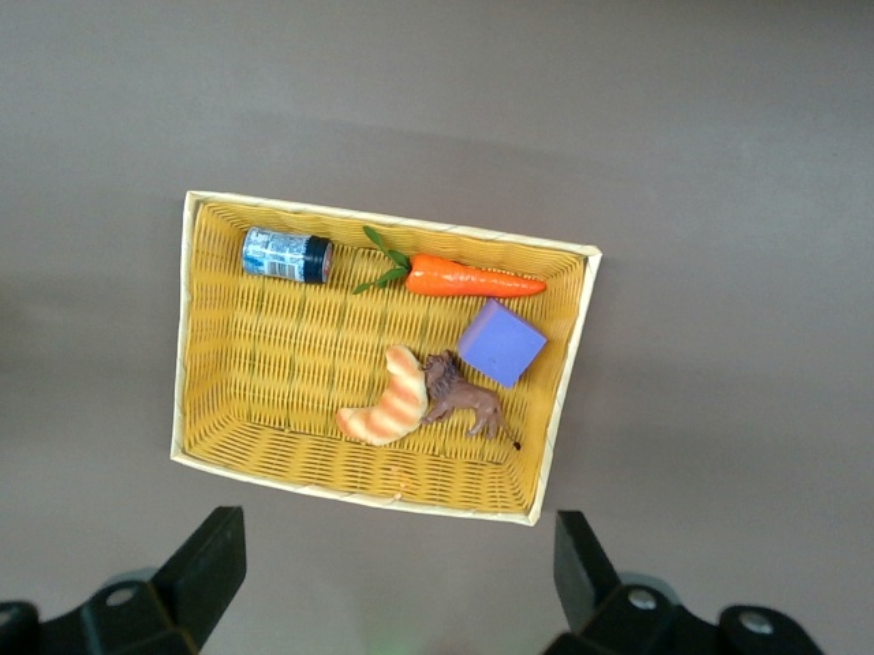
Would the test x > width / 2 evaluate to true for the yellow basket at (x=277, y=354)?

no

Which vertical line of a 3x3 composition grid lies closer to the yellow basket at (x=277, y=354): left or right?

left

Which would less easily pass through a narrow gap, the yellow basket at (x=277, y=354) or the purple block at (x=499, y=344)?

the yellow basket

